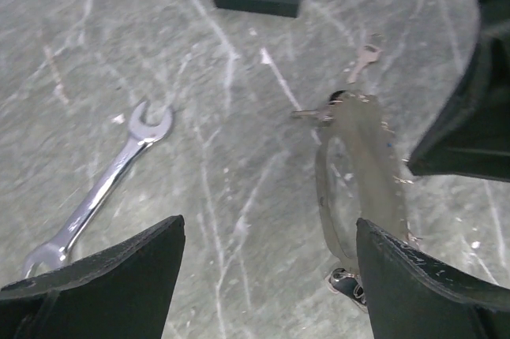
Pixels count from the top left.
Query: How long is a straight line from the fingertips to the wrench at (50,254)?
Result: Around 30.6 centimeters, I'd say.
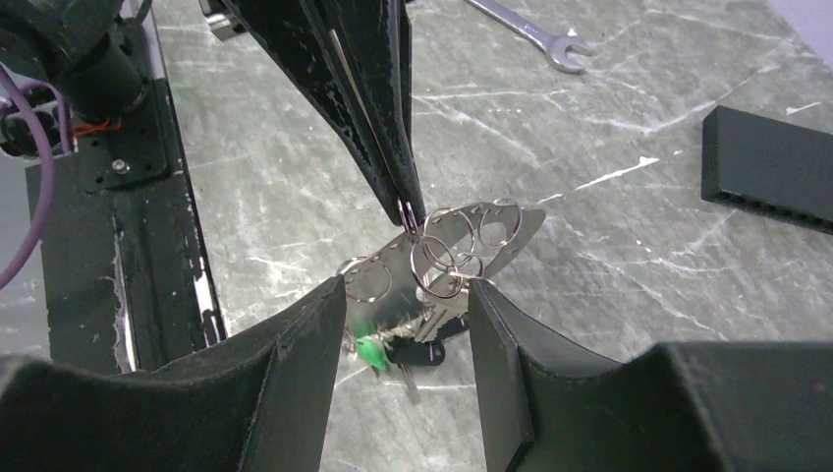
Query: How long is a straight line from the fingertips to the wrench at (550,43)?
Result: Around 42.2 centimeters, I'd say.
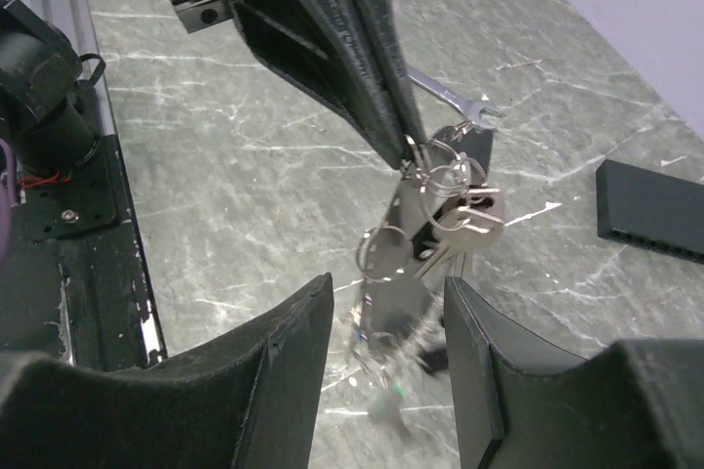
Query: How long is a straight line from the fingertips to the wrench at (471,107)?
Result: Around 44.7 centimeters, I'd say.
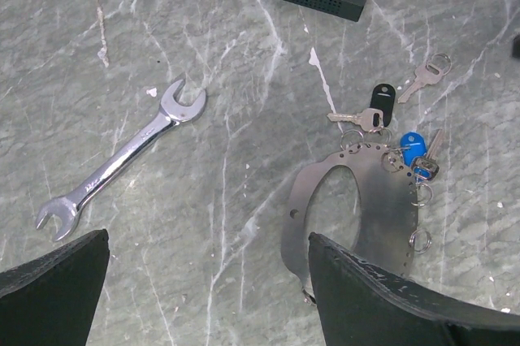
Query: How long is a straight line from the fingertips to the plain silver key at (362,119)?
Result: Around 26.9 centimeters, I'd say.
